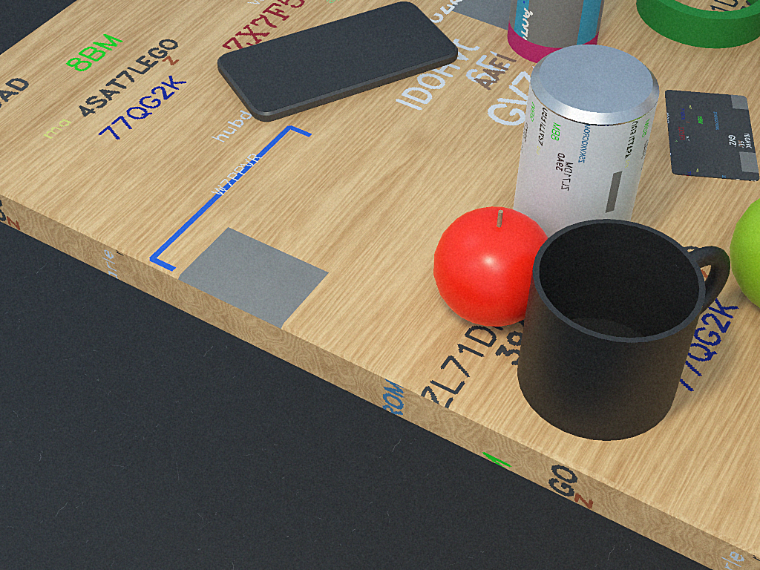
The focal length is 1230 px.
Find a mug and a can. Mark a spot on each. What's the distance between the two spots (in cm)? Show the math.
Mug: at (616, 301), depth ≈ 66.1 cm
Can: at (584, 136), depth ≈ 61.6 cm
Difference in the image plane ≈ 8.7 cm
Depth difference = 66.1 - 61.6 = 4.5 cm
Total distance = √(difference in the image plane² + depth difference²) = √(8.7² + 4.5²) = 9.8 cm
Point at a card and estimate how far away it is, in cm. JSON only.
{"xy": [710, 136], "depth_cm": 78.9}
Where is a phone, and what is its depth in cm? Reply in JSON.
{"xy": [335, 60], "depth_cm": 82.5}
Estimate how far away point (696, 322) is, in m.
0.59
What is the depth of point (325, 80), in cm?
81.0
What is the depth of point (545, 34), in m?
0.82
